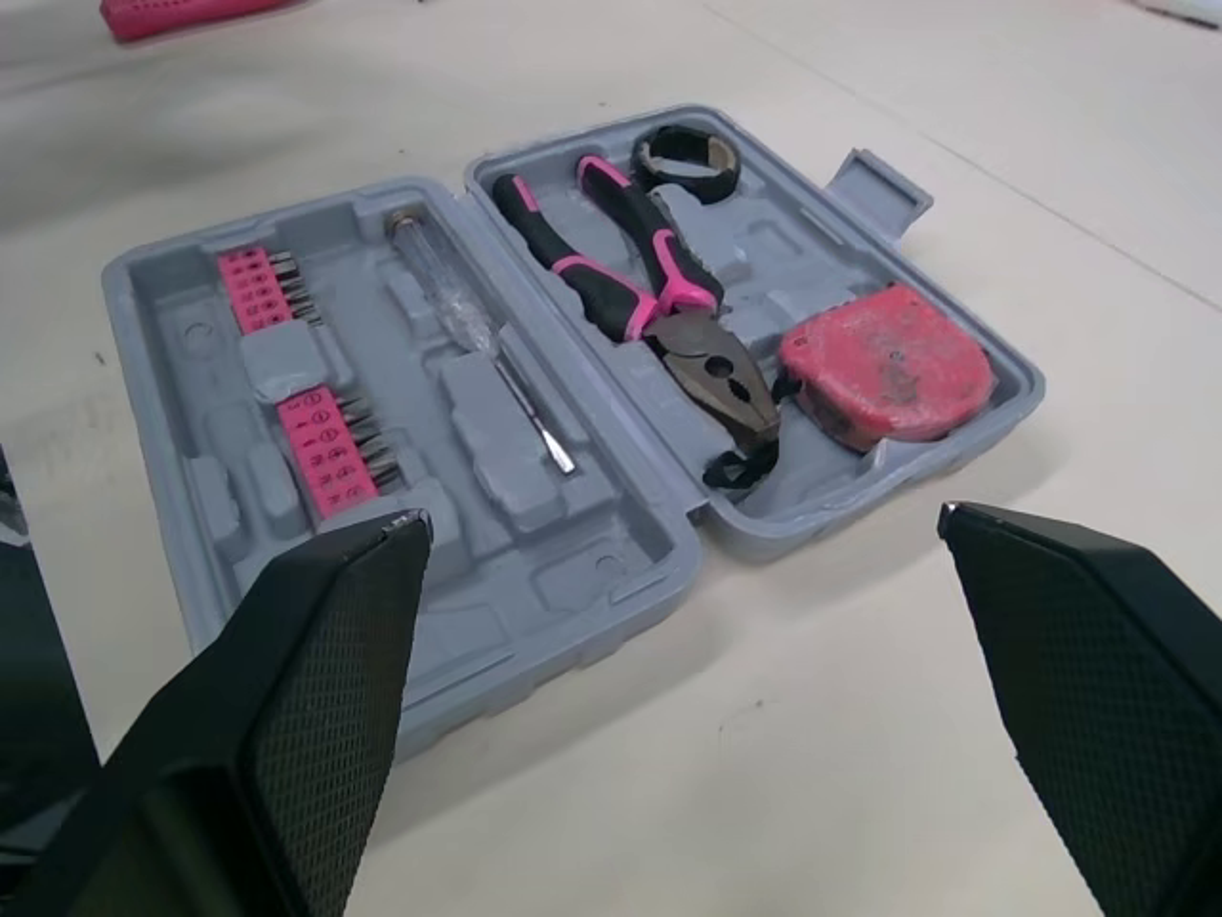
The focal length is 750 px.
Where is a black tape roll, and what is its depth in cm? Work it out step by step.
Pixel: (680, 144)
Opposite edges: (634, 148), (737, 176)
Size in the image = √((737 − 634)² + (176 − 148)²) = 107 px
Real size ≈ 4.4 cm
Depth = focal length × real size / size in the image = 750 × 4.4 / 107 = 30.8 cm
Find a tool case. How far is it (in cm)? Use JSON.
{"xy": [554, 564], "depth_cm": 19.6}
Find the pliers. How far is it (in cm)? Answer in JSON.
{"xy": [711, 363], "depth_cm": 23.8}
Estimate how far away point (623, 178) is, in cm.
29.5
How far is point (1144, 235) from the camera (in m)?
0.32
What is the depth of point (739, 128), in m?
0.32
